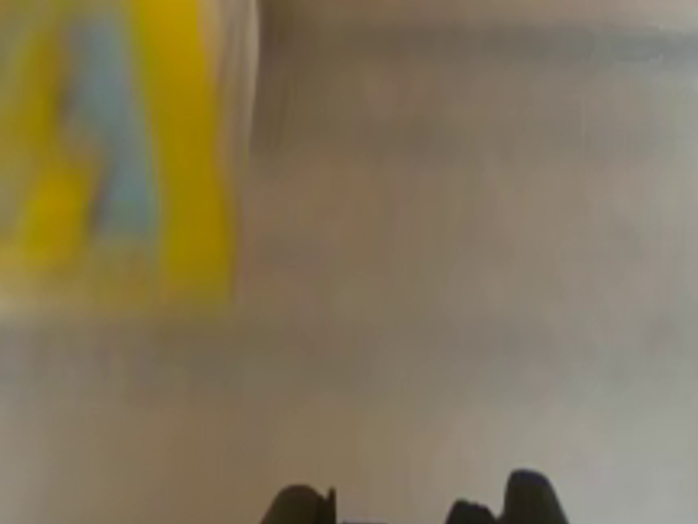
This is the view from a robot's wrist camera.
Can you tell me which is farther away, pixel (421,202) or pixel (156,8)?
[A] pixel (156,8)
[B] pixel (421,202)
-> [B] pixel (421,202)
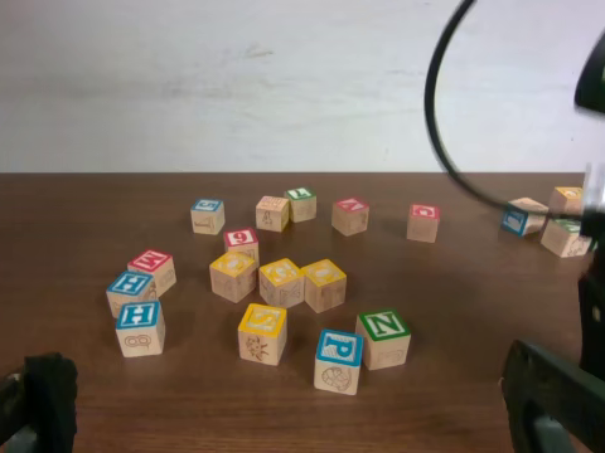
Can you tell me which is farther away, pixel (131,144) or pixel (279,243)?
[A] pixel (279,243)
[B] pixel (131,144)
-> [B] pixel (131,144)
